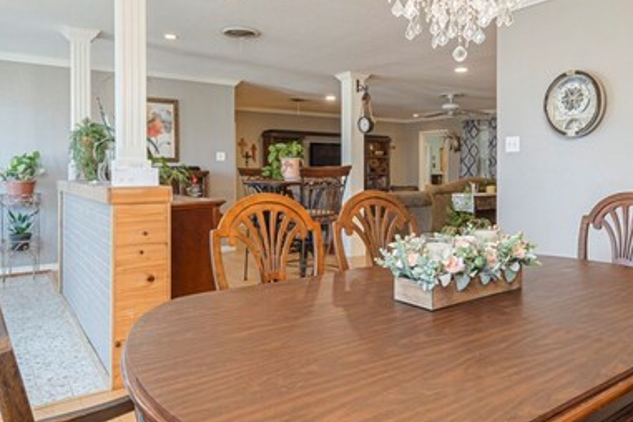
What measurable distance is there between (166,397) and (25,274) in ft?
18.9

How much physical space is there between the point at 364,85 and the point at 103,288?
4380 millimetres

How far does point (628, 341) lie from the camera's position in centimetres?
101

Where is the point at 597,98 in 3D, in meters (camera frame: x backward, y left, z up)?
(-2.95, -1.73, 0.69)

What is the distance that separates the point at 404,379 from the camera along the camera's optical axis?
0.85 meters

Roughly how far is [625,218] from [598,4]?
1.70 m

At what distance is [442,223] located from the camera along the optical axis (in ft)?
20.6

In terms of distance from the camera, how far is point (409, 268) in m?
1.33

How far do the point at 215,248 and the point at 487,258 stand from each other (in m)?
0.86

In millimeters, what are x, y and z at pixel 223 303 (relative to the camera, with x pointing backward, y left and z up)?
(-1432, 248, -254)

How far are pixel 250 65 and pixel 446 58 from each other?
7.38 feet

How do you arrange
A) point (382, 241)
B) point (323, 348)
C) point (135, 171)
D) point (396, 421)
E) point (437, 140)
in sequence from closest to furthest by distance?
point (396, 421)
point (323, 348)
point (382, 241)
point (135, 171)
point (437, 140)

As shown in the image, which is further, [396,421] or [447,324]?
[447,324]

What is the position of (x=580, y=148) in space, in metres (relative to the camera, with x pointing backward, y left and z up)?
(-3.09, -1.70, 0.40)

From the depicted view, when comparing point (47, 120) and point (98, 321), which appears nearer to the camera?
point (98, 321)

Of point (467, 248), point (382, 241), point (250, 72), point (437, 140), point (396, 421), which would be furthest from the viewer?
point (437, 140)

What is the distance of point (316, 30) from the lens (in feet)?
14.8

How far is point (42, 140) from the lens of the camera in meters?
5.91

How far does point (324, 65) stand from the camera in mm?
5940

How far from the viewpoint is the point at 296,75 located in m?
6.62

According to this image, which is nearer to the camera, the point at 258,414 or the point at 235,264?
the point at 258,414

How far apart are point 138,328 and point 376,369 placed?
1.99 feet

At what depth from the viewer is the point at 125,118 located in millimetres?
2900
